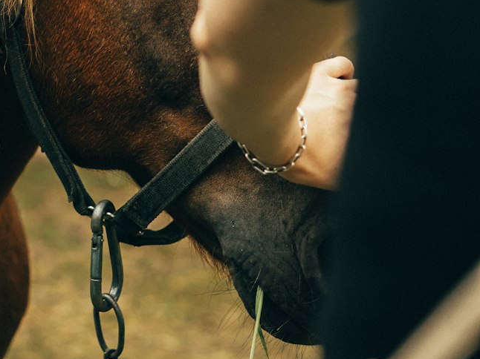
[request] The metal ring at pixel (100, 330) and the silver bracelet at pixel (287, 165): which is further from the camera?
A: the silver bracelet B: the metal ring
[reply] B: the metal ring
